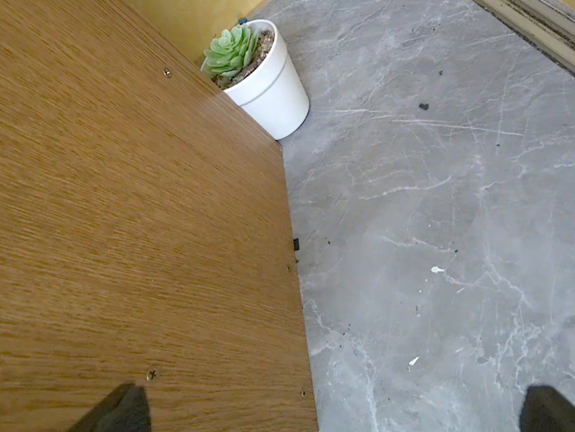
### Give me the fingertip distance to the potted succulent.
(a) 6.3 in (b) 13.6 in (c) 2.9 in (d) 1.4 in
(b) 13.6 in

